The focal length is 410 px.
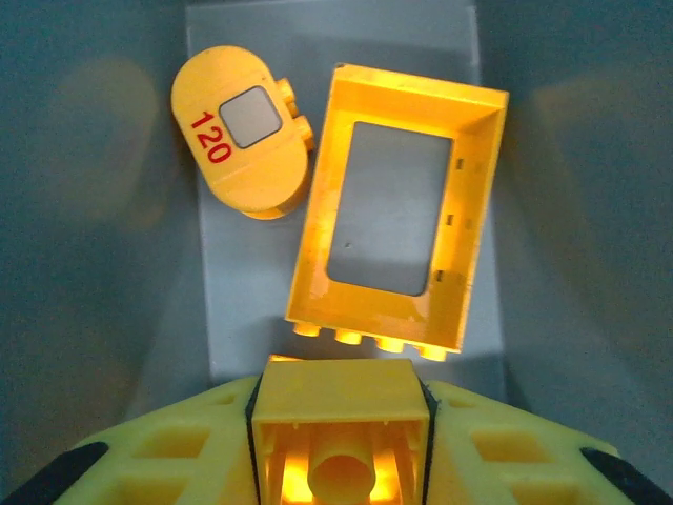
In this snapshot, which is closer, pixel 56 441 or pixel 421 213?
pixel 56 441

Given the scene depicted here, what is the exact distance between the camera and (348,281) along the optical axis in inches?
7.02

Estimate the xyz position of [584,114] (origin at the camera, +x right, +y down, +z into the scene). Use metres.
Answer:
(0.070, -0.039, 0.115)

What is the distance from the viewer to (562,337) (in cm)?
13.3

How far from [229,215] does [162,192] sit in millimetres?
37

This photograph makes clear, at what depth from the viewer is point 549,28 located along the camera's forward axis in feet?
0.423

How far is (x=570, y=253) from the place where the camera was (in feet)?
0.412

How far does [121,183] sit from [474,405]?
109 millimetres

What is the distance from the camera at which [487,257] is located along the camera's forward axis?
180 mm

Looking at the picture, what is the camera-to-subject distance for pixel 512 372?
0.567 feet

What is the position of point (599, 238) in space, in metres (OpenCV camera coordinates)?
(0.072, -0.004, 0.111)

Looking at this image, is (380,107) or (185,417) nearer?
(185,417)

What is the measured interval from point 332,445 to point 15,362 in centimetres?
6.1

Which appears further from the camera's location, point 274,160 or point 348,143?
point 348,143

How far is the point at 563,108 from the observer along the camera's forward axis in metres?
0.125

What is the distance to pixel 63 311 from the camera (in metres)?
0.089

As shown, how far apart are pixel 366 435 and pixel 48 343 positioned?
67 millimetres
